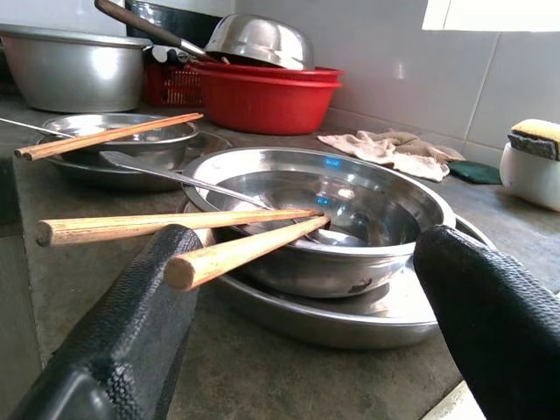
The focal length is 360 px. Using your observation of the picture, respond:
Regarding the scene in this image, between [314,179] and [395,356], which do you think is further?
[314,179]

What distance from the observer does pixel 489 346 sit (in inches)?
2.65

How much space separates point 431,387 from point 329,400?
47mm

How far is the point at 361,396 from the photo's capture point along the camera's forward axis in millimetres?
143

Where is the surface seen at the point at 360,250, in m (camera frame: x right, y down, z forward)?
(0.034, 0.019, 0.153)

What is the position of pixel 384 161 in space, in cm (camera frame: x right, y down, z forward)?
(14.3, -6.1, 49.2)

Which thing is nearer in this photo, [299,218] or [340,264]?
[340,264]

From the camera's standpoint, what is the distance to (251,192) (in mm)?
249

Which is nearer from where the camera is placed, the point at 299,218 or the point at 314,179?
the point at 299,218

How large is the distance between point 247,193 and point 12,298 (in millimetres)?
363

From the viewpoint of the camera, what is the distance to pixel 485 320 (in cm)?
6.8

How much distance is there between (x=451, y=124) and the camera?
0.58 m

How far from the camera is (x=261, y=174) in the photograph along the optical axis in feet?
0.85

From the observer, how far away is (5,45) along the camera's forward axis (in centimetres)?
52.3

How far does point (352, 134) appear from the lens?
26.48 inches

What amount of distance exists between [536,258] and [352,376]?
8.68 inches

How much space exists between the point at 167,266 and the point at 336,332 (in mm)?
107

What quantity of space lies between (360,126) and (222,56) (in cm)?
30.0

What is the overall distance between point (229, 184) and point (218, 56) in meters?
0.42

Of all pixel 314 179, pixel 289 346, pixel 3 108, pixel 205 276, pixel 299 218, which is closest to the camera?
pixel 205 276

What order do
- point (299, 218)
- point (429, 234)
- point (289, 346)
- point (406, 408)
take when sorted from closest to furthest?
point (429, 234)
point (406, 408)
point (289, 346)
point (299, 218)

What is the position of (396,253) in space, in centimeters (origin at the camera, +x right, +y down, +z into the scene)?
(5.1, 2.1, 15.7)

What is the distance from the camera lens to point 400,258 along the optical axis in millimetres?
162
